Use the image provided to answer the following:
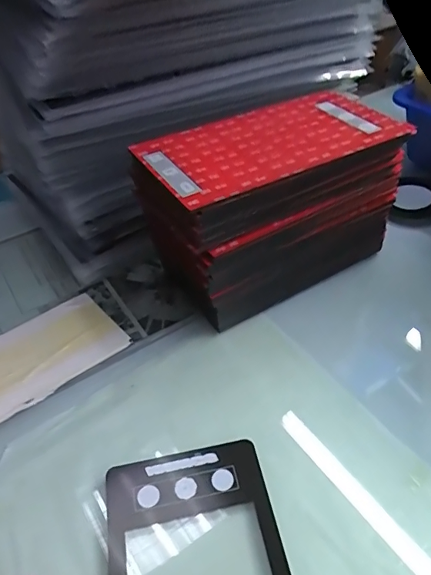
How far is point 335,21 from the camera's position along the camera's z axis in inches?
18.02

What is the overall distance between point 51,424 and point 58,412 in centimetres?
1.0

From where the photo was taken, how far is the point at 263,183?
1.013 feet

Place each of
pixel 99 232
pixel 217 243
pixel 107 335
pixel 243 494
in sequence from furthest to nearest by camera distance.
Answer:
pixel 99 232
pixel 107 335
pixel 217 243
pixel 243 494

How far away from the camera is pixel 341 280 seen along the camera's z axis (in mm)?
450

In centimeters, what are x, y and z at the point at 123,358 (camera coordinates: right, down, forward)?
(-7.6, 5.9, 37.4)

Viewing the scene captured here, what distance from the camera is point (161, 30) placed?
0.360 metres

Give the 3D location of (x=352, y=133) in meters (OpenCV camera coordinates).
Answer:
(0.109, -0.123, 0.363)

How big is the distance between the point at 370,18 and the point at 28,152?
1.225ft

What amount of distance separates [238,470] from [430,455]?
198 millimetres

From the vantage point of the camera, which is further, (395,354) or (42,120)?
(395,354)

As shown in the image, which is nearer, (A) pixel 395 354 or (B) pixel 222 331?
(B) pixel 222 331

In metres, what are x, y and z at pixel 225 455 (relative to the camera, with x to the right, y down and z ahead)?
(0.007, 0.114, 0.308)

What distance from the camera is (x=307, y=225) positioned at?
14.40 inches

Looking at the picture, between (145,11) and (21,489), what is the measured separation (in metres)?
0.349

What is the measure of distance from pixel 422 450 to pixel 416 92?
16.06 inches

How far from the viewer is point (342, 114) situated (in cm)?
39.1

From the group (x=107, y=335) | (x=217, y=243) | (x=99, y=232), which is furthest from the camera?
(x=99, y=232)

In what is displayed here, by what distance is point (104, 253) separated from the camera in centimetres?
42.8

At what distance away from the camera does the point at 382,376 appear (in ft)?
1.459

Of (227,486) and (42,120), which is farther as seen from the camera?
(42,120)

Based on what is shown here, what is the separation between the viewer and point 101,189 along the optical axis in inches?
16.13

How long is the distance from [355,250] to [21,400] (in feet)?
1.038
